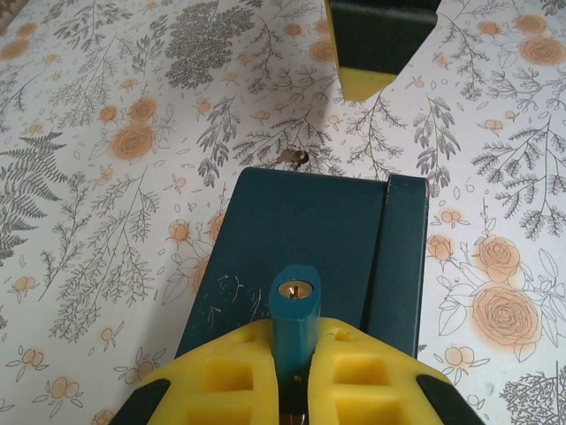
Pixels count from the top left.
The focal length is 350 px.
Q1. The point at (x=209, y=20): how much farther than the point at (x=37, y=158)? Measure in centimeters. Format: JSON
A1. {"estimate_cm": 7.8}

Q2. Where along the depth axis is the point at (x=451, y=147), counting from the camera? Measure in centimeters. Format: JSON
A2. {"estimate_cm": 28.9}

Q3. How far into the scene is the point at (x=182, y=361), counting from the camera? Measure in centimeters. Format: JSON
A3. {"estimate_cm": 7.0}

Q4. Distance of the point at (x=240, y=69) from the lens? Measure in centimeters. Format: JSON
A4. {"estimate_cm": 37.1}

Q5. What's the distance to the point at (x=383, y=91) from the camera position? Measure in centimeters. Format: JSON
A5. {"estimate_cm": 32.9}

Q6. How far is the point at (x=54, y=41) from where the picture was taken? Measure in centimeters. Format: JSON
A6. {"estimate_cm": 44.8}

